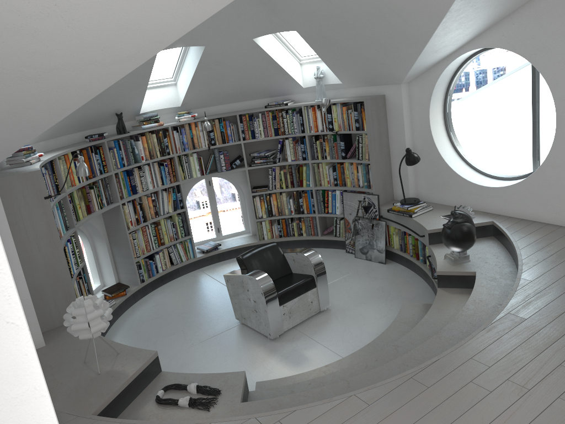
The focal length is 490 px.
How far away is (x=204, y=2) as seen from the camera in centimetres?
245

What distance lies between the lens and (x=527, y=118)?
22.7m

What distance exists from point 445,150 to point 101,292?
4.49 metres

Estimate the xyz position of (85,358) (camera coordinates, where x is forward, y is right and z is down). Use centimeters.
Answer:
(360, -145, 119)

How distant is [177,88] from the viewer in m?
6.55

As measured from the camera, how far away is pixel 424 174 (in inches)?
238

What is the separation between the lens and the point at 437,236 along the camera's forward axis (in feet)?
17.1

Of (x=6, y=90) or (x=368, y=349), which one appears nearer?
(x=6, y=90)

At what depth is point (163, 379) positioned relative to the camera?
11.7 ft

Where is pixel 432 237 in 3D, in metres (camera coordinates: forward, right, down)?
(5.22, 1.60, 0.42)

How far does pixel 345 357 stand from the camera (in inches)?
161

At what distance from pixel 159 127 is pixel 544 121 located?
124 ft

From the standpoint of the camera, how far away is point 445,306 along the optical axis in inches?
170

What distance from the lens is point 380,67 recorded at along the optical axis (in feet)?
18.1

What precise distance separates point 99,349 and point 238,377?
114 cm

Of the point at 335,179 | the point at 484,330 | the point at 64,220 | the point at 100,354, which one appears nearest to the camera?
the point at 484,330

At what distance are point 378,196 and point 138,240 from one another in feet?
10.2

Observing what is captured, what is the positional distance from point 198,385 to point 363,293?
2600 mm

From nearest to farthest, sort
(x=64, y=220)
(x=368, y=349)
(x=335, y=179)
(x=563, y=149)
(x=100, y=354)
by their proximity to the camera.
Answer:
(x=100, y=354) → (x=368, y=349) → (x=563, y=149) → (x=64, y=220) → (x=335, y=179)

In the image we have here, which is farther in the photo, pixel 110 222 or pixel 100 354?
pixel 110 222

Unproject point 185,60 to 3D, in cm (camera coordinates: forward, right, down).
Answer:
(612, -121, -171)

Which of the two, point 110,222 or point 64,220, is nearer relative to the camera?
point 64,220

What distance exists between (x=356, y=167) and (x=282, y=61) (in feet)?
5.39
